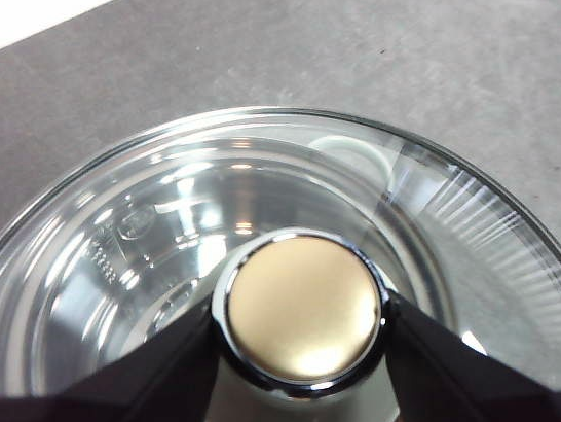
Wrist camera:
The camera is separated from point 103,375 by 8.8 cm.
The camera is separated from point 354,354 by 10.1 cm.
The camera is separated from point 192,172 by 20.9 cm.
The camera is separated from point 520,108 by 53.4 cm.
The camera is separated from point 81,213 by 19.0 cm.
